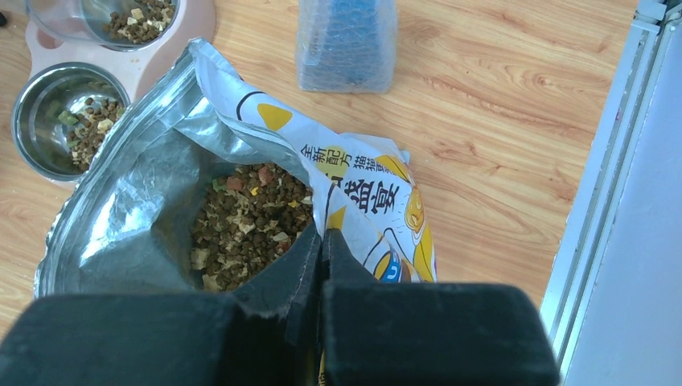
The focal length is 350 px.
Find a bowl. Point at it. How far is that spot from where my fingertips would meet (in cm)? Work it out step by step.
Where the fingertips would meet: at (323, 233), depth ~ 14.9 cm
Bowl: at (58, 90), depth ~ 39.8 cm
Ahead = object depth - fingertip depth = 39.8 - 14.9 = 24.9 cm
Right of the fingertips ~ -31.9 cm
Down from the fingertips ~ -13.5 cm
Straight-line distance = sqrt(ahead**2 + right**2 + down**2) = sqrt(24.9**2 + (-31.9)**2 + (-13.5)**2) = 42.7 cm
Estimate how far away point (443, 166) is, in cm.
42.7
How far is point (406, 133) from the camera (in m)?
0.43
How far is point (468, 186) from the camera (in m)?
0.42
